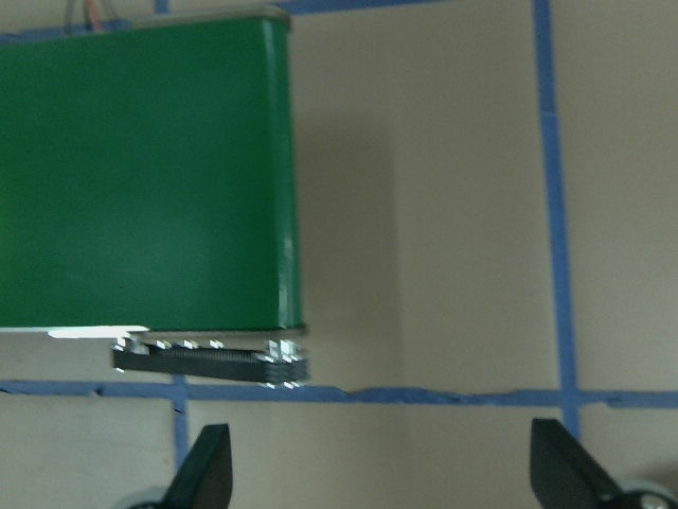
Question: Need depth of pixel (345, 366) from the camera.
A) 56.5 centimeters
B) 30.3 centimeters
Answer: B

Question: Which would the camera see as farther away: pixel (283, 160) or pixel (502, 210)?
A) pixel (283, 160)
B) pixel (502, 210)
Answer: B

Question: Quick one: how much further out is pixel (362, 451) than pixel (139, 229)?
A) 8.9 centimeters
B) 5.6 centimeters
Answer: B

Question: What's the as-the-crow-flies distance from pixel (139, 229) to pixel (362, 451)?
A) 6.3 centimeters
B) 18.5 centimeters
C) 10.7 centimeters
Answer: B

Question: What's the range from the camera to pixel (507, 60)?
A) 15.8 centimeters
B) 28.8 centimeters
C) 52.5 centimeters
Answer: B

Question: is the camera less than 70 centimeters away from pixel (594, 256)
A) Yes
B) No
Answer: A

